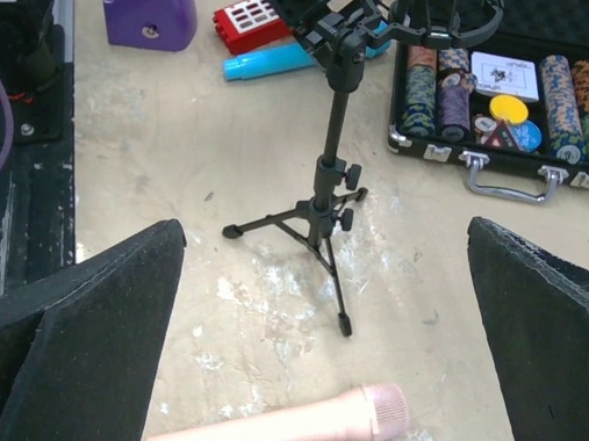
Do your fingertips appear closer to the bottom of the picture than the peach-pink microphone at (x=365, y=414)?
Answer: No.
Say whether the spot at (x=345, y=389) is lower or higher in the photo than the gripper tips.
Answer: Lower.
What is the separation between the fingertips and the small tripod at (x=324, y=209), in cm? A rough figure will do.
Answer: 30 centimetres.
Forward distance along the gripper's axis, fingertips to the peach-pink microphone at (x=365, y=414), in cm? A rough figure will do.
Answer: 5 centimetres.
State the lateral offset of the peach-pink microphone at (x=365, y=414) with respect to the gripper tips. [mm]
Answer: 32 millimetres to the right.
